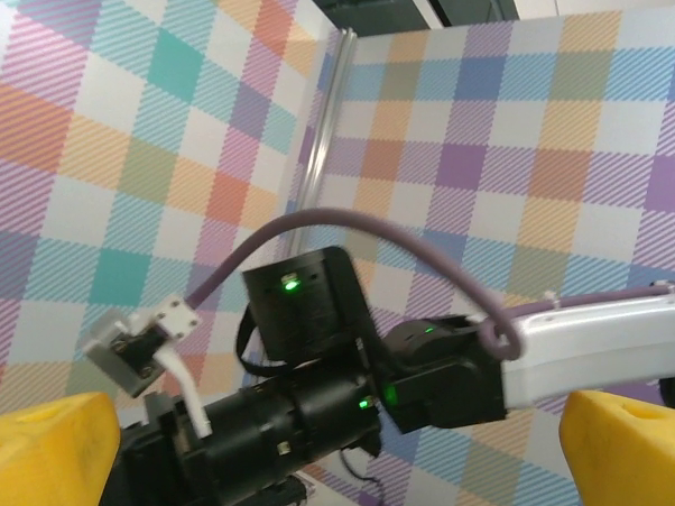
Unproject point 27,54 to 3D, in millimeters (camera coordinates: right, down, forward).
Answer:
(-387, -248, 540)

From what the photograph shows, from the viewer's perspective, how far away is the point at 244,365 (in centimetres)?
28.8

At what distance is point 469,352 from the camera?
0.266 meters

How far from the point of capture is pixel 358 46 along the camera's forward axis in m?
1.018

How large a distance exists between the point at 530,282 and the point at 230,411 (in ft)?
2.131

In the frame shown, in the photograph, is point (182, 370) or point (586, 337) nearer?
point (182, 370)

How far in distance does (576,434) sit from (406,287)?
79.8 cm

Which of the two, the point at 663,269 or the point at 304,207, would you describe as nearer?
the point at 663,269

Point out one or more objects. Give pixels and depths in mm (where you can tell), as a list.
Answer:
- purple cable (352, 220)
- checked wall (118, 127): 650 mm

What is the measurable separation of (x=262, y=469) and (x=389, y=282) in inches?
26.81

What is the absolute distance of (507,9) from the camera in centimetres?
261.2

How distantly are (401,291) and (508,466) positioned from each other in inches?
13.99

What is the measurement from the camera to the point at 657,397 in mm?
585

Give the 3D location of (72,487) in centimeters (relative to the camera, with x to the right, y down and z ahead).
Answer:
(-4.8, 4.3, 7.9)

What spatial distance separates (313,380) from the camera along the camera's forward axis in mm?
267

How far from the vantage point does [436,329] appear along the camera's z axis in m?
0.290

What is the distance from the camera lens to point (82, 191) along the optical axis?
62.5 centimetres
